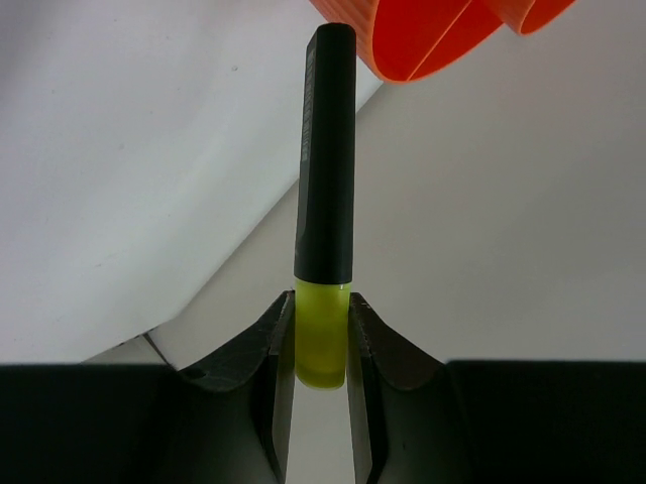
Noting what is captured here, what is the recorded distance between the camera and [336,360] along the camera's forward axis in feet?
0.382

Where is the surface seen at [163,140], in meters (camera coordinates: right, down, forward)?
(-0.102, -0.065, 0.257)

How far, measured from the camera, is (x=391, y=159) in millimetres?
437

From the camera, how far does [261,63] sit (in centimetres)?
25.7

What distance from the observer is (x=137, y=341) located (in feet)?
2.375

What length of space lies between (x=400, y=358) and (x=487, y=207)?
1.176 feet

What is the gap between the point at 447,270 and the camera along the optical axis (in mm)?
432

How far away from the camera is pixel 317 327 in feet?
0.382

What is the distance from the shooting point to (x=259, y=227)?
0.545 meters

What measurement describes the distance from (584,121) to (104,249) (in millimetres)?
426

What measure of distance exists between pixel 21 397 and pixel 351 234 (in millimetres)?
94

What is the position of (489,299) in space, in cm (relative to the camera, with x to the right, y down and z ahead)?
(17.8, 6.3, 41.6)

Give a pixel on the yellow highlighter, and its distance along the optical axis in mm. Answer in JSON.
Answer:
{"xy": [325, 182], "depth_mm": 112}

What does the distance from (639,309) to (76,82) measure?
455mm

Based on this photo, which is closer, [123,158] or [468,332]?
[123,158]

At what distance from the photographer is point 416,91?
1.341 feet

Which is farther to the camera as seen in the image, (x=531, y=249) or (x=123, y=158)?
(x=531, y=249)
